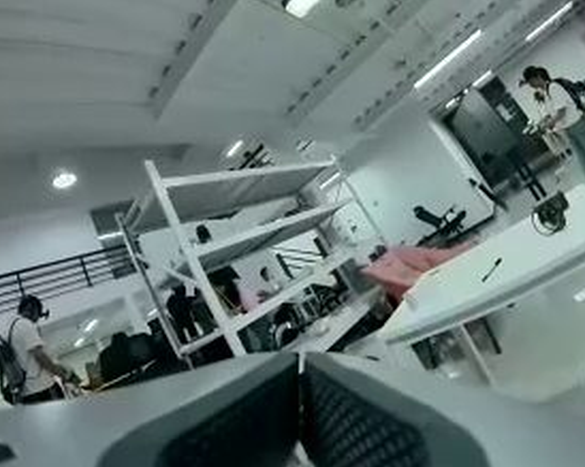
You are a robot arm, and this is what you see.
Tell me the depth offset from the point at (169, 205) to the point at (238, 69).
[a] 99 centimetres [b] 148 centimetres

a

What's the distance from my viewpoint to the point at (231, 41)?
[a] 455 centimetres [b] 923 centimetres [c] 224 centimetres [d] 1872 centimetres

c

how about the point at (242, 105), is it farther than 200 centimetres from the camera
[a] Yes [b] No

a

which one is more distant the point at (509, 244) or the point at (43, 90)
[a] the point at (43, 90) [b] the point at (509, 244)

a

